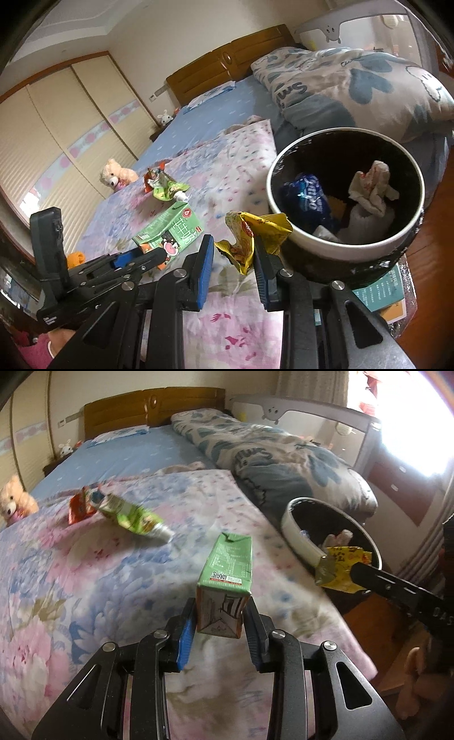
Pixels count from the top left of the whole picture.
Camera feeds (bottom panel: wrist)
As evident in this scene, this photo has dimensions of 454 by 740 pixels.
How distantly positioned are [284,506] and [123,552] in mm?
354

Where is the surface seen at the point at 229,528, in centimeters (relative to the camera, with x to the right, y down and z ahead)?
(1.5, -4.0, 24.2)

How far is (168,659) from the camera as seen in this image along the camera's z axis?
0.065 m

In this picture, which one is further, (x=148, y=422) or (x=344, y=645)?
(x=148, y=422)

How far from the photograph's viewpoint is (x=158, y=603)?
160mm

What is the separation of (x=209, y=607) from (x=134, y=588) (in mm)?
105

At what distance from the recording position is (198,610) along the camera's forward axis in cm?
10.6

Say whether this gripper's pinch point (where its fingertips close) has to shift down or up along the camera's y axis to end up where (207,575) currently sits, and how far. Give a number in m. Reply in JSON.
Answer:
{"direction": "up", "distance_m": 0.024}

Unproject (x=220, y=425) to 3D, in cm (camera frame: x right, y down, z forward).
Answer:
(1.7, -100.5, 105.9)

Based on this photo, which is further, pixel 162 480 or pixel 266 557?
pixel 162 480

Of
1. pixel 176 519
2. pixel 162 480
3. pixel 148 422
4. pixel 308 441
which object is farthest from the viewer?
pixel 148 422

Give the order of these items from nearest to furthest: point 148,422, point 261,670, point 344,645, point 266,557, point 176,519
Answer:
point 261,670, point 344,645, point 266,557, point 176,519, point 148,422

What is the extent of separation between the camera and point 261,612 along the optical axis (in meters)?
0.160

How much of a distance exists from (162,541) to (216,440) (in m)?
0.674

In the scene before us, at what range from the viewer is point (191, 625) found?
0.313 feet

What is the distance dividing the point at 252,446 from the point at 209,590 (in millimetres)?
497

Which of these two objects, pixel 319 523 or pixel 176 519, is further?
pixel 319 523

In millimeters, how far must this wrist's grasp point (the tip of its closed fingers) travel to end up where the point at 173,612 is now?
52

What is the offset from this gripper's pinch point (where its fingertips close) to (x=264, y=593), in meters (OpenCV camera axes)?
(0.048, 0.003, 0.045)

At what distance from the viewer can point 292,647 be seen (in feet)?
0.217

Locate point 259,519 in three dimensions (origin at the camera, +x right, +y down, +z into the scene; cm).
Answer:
(6.5, -6.0, 26.6)

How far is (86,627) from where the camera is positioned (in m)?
0.129

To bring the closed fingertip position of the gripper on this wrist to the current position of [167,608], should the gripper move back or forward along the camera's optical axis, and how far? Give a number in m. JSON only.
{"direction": "forward", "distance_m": 0.027}

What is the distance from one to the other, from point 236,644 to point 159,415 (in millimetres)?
2303

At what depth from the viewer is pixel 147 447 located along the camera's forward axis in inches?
34.41

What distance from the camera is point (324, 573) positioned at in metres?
0.149

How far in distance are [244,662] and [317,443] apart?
3.754ft
